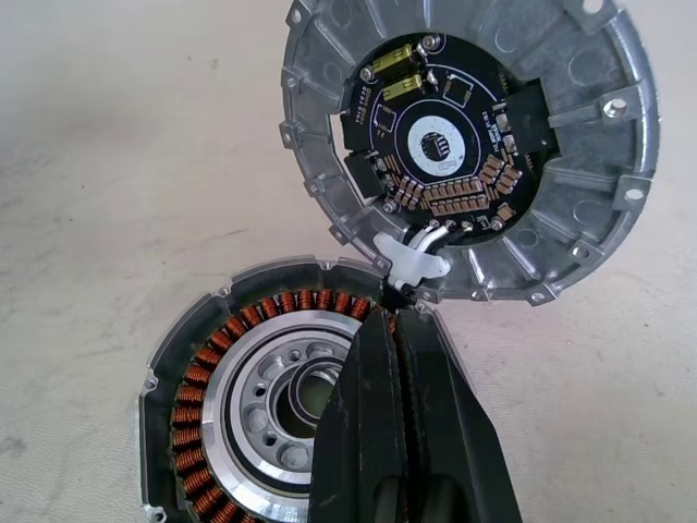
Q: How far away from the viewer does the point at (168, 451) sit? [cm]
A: 11.6 centimeters.
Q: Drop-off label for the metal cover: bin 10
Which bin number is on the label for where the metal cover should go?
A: Bin 10
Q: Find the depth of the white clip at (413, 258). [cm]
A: 12.6 centimeters.
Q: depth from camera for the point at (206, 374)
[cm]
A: 12.7 centimeters.
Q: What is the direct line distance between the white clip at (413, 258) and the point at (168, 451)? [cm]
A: 8.6 centimeters.
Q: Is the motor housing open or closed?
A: The housing is open, with its insides exposed.
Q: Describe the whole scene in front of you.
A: A motor-like device lies opened in two parts on a pale, slightly marked surface. One part has a ring of copper coils around a metal hub, and the other is a round metal cover with a dark circuit board inside. Black gripper jaws reach in from the bottom, near a white piece and some wires between the two parts.
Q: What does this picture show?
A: It shows black gripper jaws over a disassembled motor with copper coils and a metal cover holding a circuit board.
